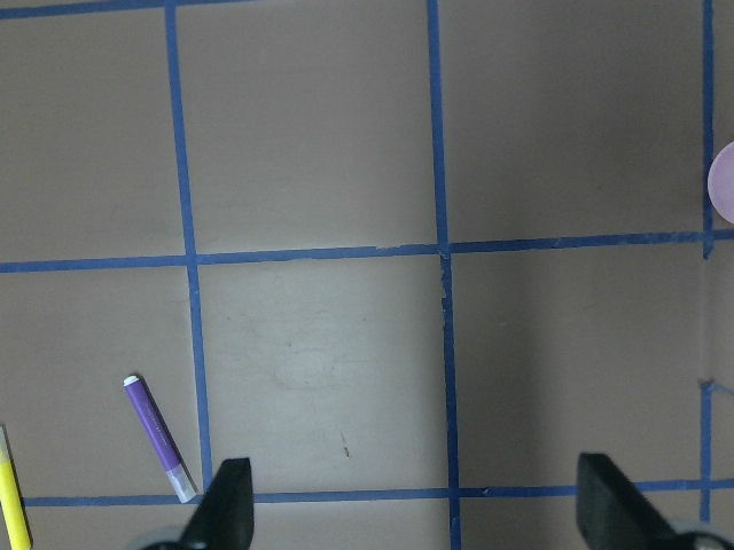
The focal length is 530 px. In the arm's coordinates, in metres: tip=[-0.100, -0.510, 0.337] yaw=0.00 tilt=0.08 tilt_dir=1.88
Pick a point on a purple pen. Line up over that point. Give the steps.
Purple pen: at (149, 415)
Spot straight below the gripper: (395, 323)
Offset right in the picture: about -0.240 m
Offset up in the picture: about -0.085 m
Picture right, in the arm's axes = (cos(yaw), sin(yaw)) = (cos(0.00), sin(0.00)) = (1.000, 0.000)
Picture up, in the arm's axes = (-sin(yaw), cos(yaw)) = (0.000, 1.000)
Move = offset right * picture right + offset up * picture up = -0.240 * (1.000, 0.000) + (-0.085) * (0.000, 1.000) = (-0.240, -0.085) m
Goal = tip + move = (-0.100, -0.510) + (-0.240, -0.085) = (-0.340, -0.595) m
Length of the move = sqrt((-0.240)^2 + (-0.085)^2) = 0.255 m
Lined up before moving (within 0.02 m)? 0.255 >= 0.02, so no
